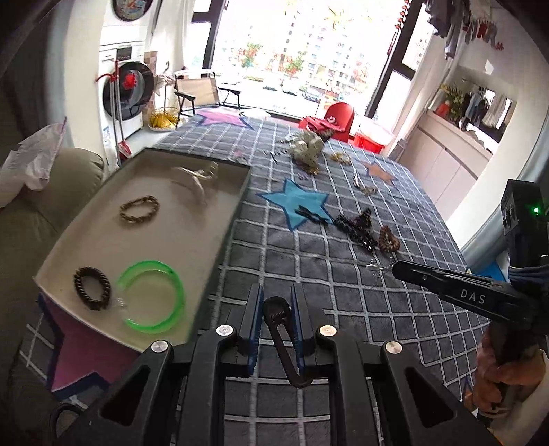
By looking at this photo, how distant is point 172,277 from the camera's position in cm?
19.7

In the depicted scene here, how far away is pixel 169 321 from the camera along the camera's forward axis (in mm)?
164

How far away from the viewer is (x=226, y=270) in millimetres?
231

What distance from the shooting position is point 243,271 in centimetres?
23.5

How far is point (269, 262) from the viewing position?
25.2 centimetres

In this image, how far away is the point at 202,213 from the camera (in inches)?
11.04

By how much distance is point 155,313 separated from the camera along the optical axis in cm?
17.1

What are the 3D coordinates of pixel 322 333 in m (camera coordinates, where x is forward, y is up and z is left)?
(0.073, -0.042, -0.019)

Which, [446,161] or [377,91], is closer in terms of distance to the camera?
[446,161]

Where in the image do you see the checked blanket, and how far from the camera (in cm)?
(344, 275), 26.2 cm

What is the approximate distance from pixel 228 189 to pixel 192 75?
1.704m

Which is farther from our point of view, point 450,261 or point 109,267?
point 450,261

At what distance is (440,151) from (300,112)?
145.8 centimetres

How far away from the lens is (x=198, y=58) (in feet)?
5.116

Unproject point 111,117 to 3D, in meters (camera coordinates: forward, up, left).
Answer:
(1.101, 0.807, 1.207)

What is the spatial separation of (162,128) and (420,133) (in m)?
2.537

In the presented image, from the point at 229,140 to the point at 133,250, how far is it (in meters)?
0.352

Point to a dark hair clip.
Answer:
[283, 340]

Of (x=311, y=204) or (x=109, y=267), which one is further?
(x=311, y=204)
